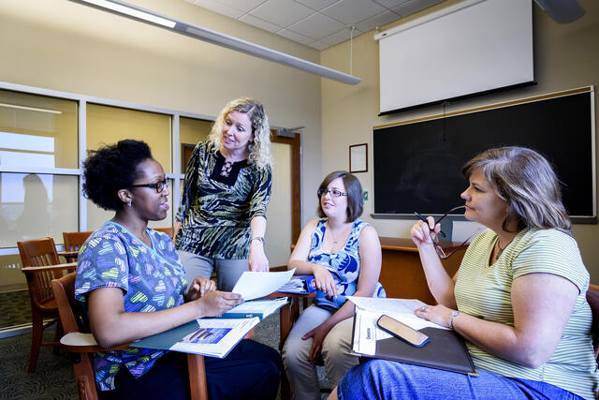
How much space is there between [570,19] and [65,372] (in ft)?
15.5

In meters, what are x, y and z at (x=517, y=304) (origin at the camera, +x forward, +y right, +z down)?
(0.87, 0.54, 0.26)

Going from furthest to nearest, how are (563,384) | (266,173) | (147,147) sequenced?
(266,173), (147,147), (563,384)

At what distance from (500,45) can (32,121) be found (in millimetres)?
4474

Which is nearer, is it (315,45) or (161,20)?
(161,20)

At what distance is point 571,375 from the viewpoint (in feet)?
2.87

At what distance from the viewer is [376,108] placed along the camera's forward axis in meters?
4.75

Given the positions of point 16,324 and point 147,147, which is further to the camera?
point 16,324

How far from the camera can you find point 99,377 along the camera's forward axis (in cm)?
103

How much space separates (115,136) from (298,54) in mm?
2899

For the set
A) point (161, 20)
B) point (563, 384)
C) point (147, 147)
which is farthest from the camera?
point (161, 20)

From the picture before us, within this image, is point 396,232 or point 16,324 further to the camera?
point 396,232

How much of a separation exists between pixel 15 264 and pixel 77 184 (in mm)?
853

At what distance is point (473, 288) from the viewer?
106 cm

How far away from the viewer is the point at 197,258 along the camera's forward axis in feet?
5.17

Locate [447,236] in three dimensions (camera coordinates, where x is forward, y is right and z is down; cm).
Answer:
(372, 157, 39)

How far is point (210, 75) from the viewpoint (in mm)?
4359

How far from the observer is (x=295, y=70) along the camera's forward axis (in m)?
5.21

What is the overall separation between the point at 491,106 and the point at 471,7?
1.07m

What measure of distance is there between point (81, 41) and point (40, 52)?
38cm

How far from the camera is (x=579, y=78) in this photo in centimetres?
321

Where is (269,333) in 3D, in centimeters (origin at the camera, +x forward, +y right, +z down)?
(292, -25, 111)

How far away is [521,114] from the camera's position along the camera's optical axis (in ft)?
11.5
